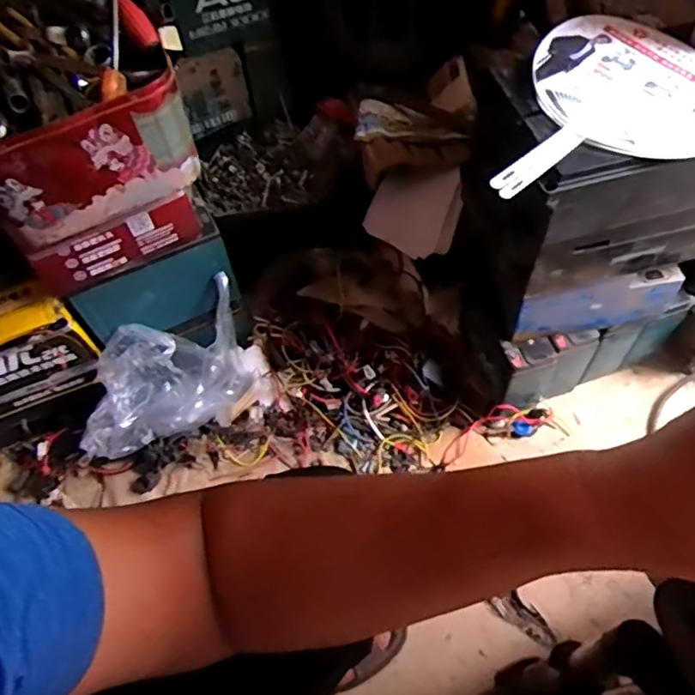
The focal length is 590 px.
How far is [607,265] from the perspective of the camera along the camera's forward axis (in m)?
0.749

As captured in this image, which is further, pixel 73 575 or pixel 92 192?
pixel 92 192

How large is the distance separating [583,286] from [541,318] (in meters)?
0.075

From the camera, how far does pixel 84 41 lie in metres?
0.630

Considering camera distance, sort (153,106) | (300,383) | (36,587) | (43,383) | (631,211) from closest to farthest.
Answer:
(36,587) → (153,106) → (631,211) → (43,383) → (300,383)

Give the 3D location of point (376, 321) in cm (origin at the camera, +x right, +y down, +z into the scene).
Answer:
(4.8, -4.4, 100.0)

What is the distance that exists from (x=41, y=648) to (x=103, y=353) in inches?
27.04

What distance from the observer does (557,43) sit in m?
0.673

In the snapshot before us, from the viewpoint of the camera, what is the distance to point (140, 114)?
59.4 centimetres

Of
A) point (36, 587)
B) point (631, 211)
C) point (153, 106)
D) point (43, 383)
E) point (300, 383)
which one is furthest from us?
point (300, 383)

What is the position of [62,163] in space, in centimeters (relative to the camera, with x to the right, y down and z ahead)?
(-28.2, -18.2, 58.6)

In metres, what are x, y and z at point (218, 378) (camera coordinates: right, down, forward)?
(-0.204, 0.050, 0.938)

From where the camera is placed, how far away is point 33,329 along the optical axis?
0.791 m

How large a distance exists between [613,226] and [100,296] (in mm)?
700

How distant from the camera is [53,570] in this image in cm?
25.2

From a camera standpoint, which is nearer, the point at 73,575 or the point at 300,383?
the point at 73,575

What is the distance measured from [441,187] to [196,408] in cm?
50.4

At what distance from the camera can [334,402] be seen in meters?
1.003

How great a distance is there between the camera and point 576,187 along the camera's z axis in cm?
60.7

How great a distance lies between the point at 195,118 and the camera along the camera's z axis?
1036 millimetres

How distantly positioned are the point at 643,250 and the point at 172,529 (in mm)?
658

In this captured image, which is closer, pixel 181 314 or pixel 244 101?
pixel 181 314

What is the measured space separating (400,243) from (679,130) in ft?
1.407
